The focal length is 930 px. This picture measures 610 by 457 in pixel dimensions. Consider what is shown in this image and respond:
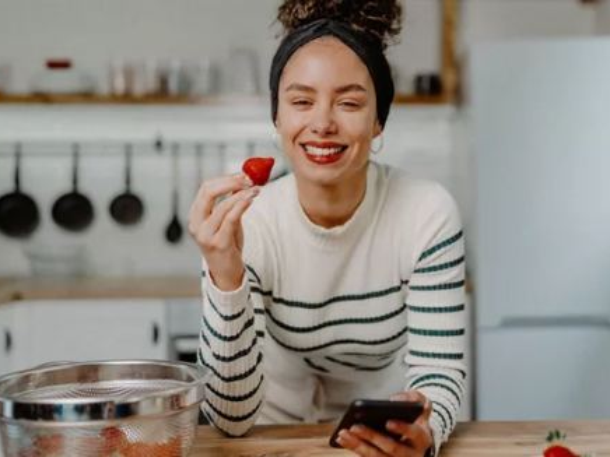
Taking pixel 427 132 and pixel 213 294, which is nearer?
pixel 213 294

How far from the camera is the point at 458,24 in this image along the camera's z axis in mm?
3572

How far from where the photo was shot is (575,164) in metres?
2.96

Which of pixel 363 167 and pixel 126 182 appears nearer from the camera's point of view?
pixel 363 167

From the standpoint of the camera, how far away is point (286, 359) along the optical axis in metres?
1.61

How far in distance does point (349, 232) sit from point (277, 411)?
16.6 inches

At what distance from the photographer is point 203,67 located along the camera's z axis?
347 cm

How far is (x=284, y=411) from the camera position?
5.42 ft

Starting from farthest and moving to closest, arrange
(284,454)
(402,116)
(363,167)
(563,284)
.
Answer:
(402,116), (563,284), (363,167), (284,454)

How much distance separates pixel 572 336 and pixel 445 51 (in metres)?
1.15

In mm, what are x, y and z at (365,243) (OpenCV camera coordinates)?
(94, 24, 1422)

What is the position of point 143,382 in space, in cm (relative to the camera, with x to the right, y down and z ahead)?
(-18, 17, 105)

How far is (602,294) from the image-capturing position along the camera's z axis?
2.95 m

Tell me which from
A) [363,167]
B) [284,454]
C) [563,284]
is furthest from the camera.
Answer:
[563,284]

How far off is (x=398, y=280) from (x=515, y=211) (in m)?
1.64

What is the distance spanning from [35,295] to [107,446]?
2.28 m

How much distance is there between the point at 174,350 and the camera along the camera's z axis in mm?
3099

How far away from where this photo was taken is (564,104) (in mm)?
2967

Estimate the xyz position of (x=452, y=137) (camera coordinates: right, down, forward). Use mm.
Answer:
(574, -354, 3575)

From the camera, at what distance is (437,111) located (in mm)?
3556

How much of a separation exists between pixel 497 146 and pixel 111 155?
1.52 metres

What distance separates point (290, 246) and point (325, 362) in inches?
10.2

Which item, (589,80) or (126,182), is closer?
(589,80)
